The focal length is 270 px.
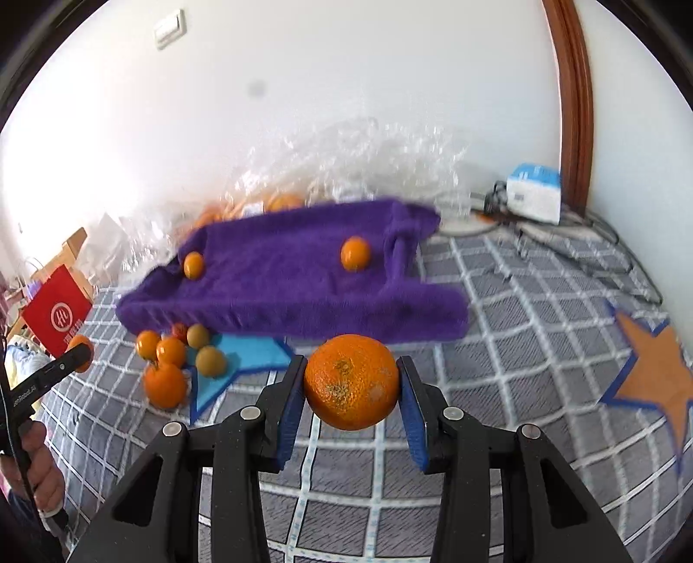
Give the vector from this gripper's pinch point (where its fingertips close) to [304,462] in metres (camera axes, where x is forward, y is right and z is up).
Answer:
(0.012, -0.031, -0.068)

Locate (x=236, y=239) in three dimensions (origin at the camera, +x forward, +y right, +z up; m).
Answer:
(0.389, -0.183, 0.088)

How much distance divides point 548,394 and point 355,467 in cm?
13.4

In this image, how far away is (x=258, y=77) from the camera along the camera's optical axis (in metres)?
0.364

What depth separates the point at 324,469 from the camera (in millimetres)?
137

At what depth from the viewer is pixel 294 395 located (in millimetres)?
87

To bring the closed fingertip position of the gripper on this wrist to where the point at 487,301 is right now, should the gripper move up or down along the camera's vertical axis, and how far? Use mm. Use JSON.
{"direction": "up", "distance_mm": 31}

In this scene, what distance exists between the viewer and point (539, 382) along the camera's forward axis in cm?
14.3

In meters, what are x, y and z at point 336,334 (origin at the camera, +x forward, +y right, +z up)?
(0.212, -0.013, -0.032)

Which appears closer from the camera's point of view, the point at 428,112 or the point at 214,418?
the point at 214,418

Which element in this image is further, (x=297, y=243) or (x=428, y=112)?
(x=428, y=112)

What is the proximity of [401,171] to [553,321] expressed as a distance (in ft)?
1.070

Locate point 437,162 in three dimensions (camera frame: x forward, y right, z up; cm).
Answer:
(37.5, 13.6, 21.2)

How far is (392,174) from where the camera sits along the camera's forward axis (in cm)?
40.1

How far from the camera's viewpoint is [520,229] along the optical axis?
29.4 centimetres

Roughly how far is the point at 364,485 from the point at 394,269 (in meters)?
0.166

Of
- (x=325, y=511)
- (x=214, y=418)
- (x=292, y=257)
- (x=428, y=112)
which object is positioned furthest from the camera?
(x=428, y=112)

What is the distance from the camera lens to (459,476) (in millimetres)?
49

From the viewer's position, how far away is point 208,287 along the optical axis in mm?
304

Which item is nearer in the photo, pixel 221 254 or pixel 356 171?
pixel 221 254

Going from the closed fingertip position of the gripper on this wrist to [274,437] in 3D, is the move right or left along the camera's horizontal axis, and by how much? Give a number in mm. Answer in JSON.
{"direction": "left", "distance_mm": 23}

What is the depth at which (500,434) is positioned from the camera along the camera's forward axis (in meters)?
0.066

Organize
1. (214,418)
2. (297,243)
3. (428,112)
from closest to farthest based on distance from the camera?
(214,418) < (297,243) < (428,112)

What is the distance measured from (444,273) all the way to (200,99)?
586 millimetres

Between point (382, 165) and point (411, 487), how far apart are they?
42.2cm

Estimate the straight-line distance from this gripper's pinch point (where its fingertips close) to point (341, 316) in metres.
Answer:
0.076

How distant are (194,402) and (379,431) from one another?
15.5 cm
